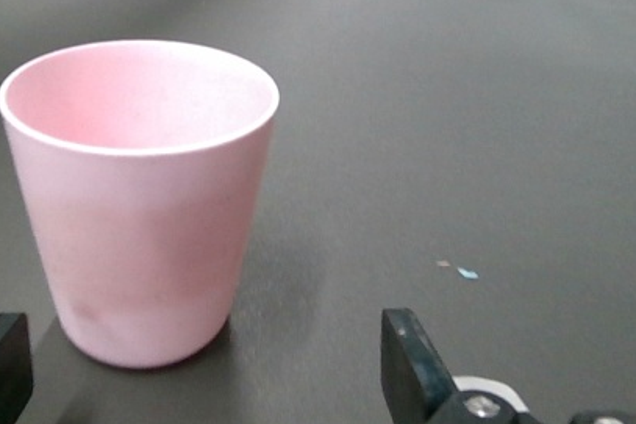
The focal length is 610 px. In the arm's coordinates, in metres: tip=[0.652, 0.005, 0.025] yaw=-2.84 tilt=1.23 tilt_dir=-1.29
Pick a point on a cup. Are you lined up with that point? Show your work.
Cup: at (142, 196)
Where the gripper would land if it went straight down: (208, 409)
Error right in the image ~ -0.016 m
Error up in the image ~ 0.001 m
Image right, in the arm's axes = (cos(yaw), sin(yaw)) = (cos(-2.84), sin(-2.84)) = (-0.955, -0.297)
Image up, in the arm's axes = (-sin(yaw), cos(yaw)) = (0.297, -0.955)
Move = error right * image right + error up * image up = -0.016 * (-0.955, -0.297) + 0.001 * (0.297, -0.955) = (0.016, 0.004) m
Target = tip + move = (0.652, 0.005) + (0.016, 0.004) = (0.668, 0.009) m
Length of the move = sqrt(0.016**2 + 0.004**2) = 0.016 m
Lined up (within 0.02 m)? 0.016 < 0.02, so yes
